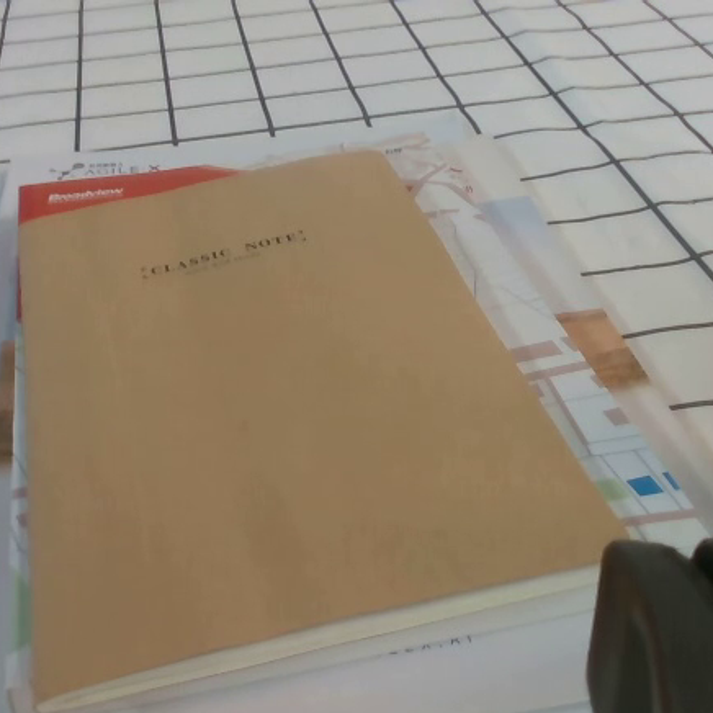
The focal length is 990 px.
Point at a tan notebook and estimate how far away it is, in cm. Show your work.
Pixel: (290, 437)
Edges: (30, 470), (517, 370)
Size in the image = √((517 − 30)² + (470 − 370)²) = 497 px
True size ≈ 13.9 cm
Depth = focal length × true size ÷ size in the image = 990 × 13.9 ÷ 497 = 27.7 cm
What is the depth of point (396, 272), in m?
0.322
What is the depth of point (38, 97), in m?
0.538
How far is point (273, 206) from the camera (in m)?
0.357
